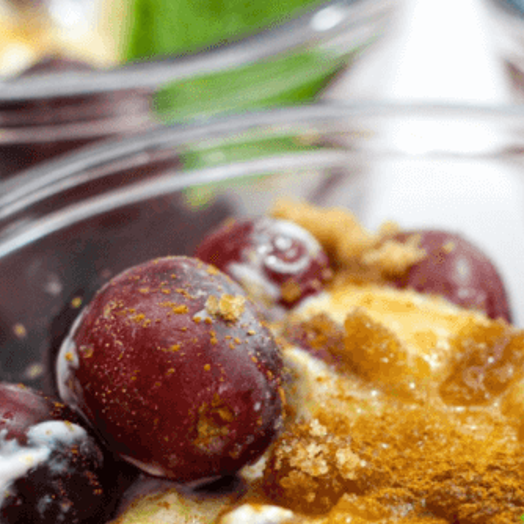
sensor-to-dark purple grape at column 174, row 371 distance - 17.9cm.
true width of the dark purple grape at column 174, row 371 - 2.2cm.
